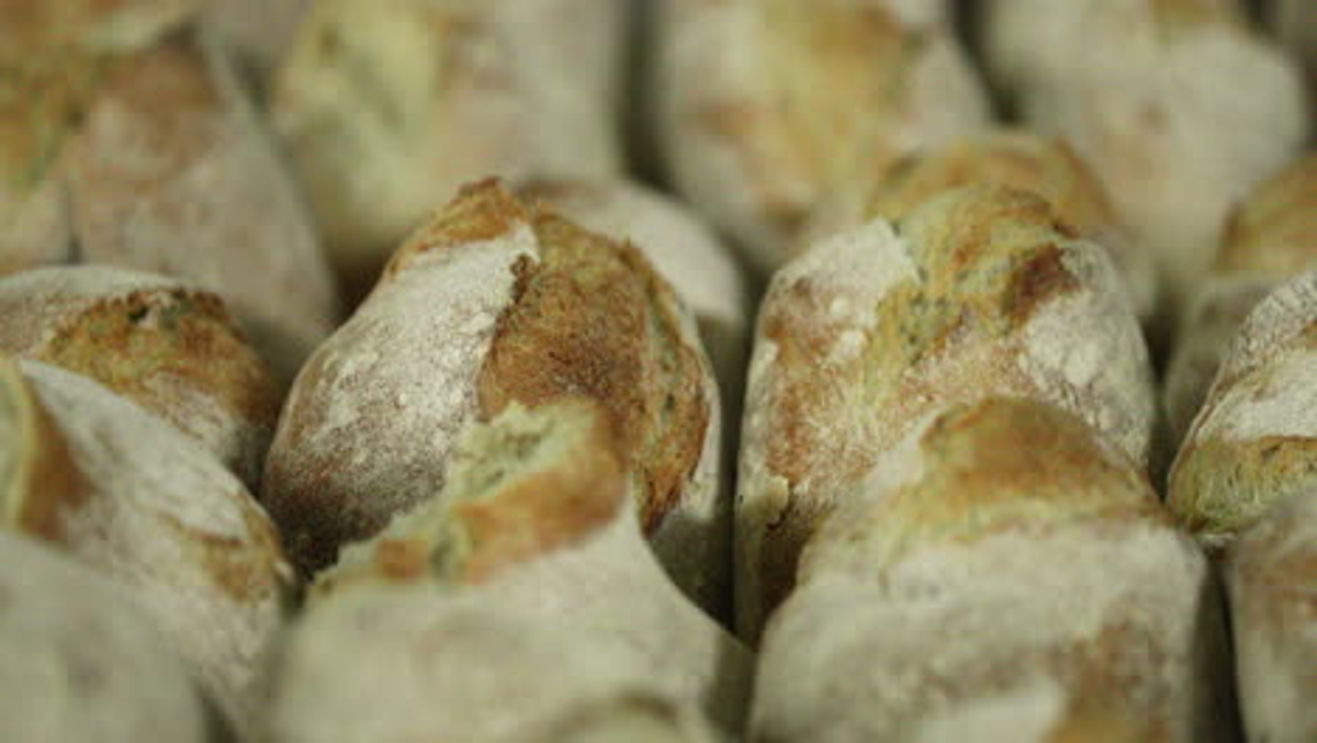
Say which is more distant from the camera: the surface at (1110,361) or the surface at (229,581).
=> The surface at (1110,361).
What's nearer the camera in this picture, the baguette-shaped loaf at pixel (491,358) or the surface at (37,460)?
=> The surface at (37,460).
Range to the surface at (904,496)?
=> Around 36.9 centimeters.
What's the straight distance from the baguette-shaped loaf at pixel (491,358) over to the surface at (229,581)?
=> Around 7.1 centimeters.
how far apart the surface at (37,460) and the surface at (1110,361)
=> Around 20.9 centimeters.
